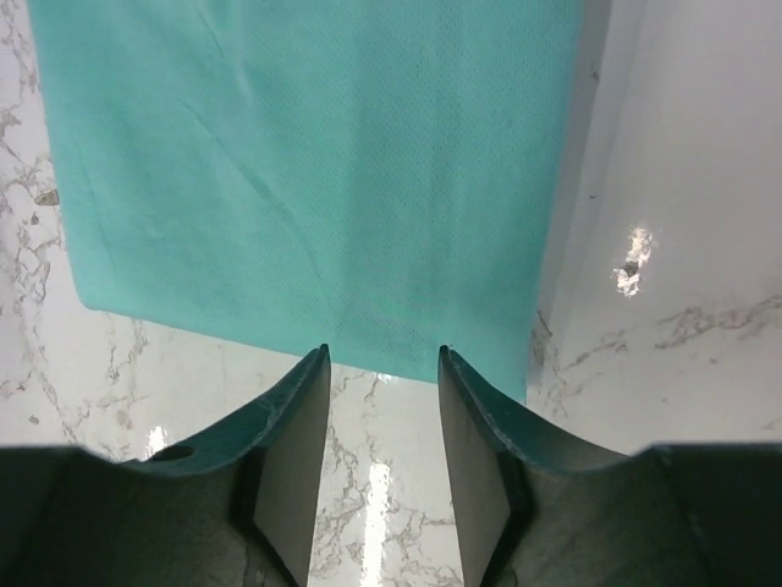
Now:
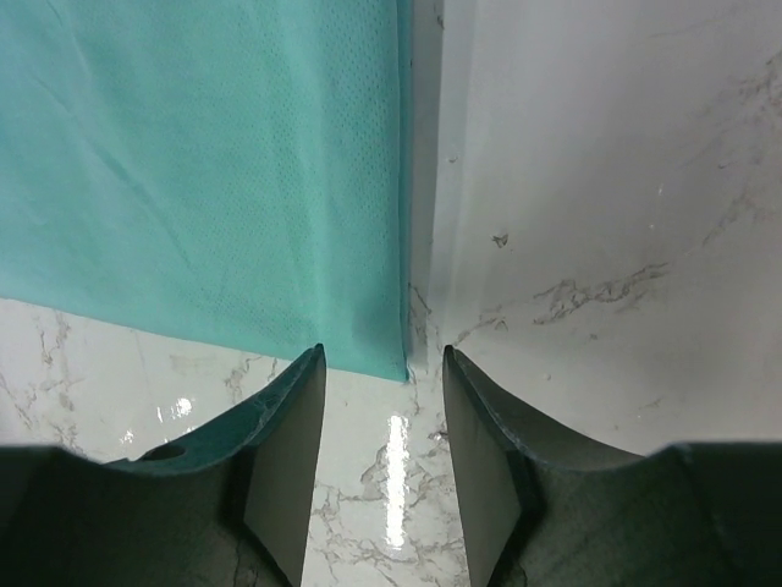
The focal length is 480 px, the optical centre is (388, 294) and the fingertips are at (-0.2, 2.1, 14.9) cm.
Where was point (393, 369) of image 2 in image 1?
[517, 387]
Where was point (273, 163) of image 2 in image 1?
[427, 188]
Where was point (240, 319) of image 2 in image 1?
[362, 335]
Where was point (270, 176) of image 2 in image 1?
[422, 201]
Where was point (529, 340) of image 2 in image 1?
[648, 363]
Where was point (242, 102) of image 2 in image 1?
[405, 133]
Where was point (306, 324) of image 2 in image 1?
[429, 341]
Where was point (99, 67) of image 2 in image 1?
[263, 95]
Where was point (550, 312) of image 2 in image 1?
[672, 337]
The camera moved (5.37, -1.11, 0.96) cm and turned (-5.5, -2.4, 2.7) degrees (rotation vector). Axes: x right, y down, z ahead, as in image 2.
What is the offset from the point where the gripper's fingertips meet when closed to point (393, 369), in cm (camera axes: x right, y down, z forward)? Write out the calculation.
Match in image 1: (517, 387)
Lens distortion: small
Without the rotation = (517, 387) rotated by (5.5, 2.4, -2.7) degrees = (540, 334)
Disparity in x = 540 - 393 = 147 px
Pixels from centre = 540 - 388 = 152 px
Depth = (focal length * move right - pixels from centre * move ahead) / disparity = (480 * 5.37 - 152 * 0.96) / 147 = (2577.6 - 145.92) / 147 = 2431.68 / 147 = 16.5 cm
Right of the camera = (x - centre x) * depth / focal length = (393 - 388) * 16.5 / 480 = 0.2 cm
Down from the camera = (y - centre y) * depth / focal length = (369 - 294) * 16.5 / 480 = 2.6 cm
From the fingertips = (right, down, depth) - fingertips = (0.2, 2.6, 16.5) - (-0.2, 2.1, 14.9) = (0.4, 0.5, 1.6) cm
Between the fingers? maybe
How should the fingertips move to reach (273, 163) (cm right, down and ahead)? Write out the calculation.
Match in image 1: (427, 188)
Lens distortion: small
Without the rotation = (427, 188) rotated by (5.5, 2.4, -2.7) degrees = (442, 136)
Disparity in x = 442 - 273 = 169 px
Pixels from centre = 442 - 388 = 54 px
Depth = (focal length * move right - pixels from centre * move ahead) / disparity = (480 * 5.37 - 54 * 0.96) / 169 = (2577.6 - 51.84) / 169 = 2525.76 / 169 = 14.9 cm
Right of the camera = (x - centre x) * depth / focal length = (273 - 388) * 14.9 / 480 = -3.6 cm
Down from the camera = (y - centre y) * depth / focal length = (163 - 294) * 14.9 / 480 = -4.1 cm
From the fingertips = (right, down, depth) - fingertips = (-3.6, -4.1, 14.9) - (-0.2, 2.1, 14.9) = (-3.4, -6.2, 0.0) cm
Between the fingers? no
